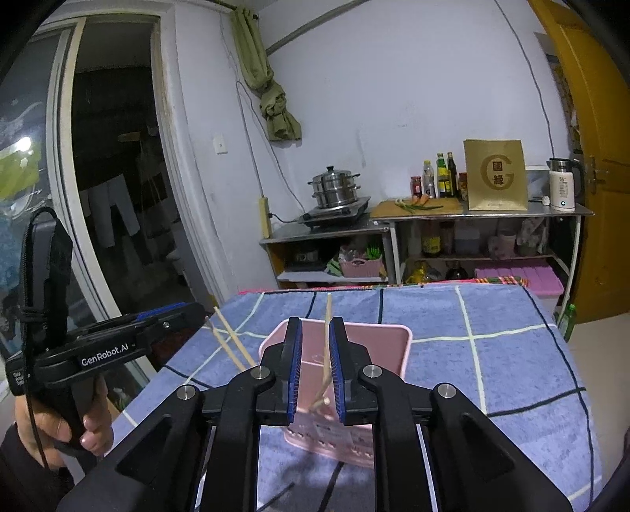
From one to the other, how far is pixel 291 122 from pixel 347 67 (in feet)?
1.823

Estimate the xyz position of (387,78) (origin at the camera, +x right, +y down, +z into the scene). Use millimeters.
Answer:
(452, -1139, 1111)

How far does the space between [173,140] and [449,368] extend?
138.4cm

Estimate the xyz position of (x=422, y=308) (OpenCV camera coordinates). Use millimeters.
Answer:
(213, 86, 437)

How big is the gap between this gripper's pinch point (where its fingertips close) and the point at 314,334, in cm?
14.8

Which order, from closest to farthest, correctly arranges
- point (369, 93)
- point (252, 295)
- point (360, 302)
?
point (360, 302) → point (252, 295) → point (369, 93)

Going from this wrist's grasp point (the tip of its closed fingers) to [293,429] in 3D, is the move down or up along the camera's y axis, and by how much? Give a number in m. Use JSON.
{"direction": "down", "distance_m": 0.152}

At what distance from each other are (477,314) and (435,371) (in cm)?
15.8

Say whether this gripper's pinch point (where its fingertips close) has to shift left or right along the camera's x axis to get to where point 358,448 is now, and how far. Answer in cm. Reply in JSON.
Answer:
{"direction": "right", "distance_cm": 4.5}

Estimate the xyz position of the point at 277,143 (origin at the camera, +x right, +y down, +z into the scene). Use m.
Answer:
(-0.253, -0.859, 1.555)

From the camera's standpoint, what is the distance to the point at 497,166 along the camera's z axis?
28.61 inches

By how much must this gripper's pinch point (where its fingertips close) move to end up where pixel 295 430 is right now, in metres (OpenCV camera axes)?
(-0.022, 0.154, 0.101)

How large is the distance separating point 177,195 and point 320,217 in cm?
79.5

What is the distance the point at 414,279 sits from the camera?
1.373 metres

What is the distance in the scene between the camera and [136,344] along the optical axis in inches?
4.34

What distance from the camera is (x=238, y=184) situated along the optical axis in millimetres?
1250

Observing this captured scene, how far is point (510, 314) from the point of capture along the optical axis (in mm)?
329

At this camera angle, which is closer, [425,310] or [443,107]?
[425,310]

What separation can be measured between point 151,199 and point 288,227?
2290mm

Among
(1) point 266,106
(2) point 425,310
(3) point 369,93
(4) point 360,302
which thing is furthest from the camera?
(1) point 266,106

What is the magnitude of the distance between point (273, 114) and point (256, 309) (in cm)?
138.4

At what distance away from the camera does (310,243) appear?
1.466 m

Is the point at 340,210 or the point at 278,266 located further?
the point at 278,266

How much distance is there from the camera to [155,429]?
0.047m

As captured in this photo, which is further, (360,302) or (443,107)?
(443,107)

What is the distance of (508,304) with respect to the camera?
354 mm

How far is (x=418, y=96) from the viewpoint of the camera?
1.086 m
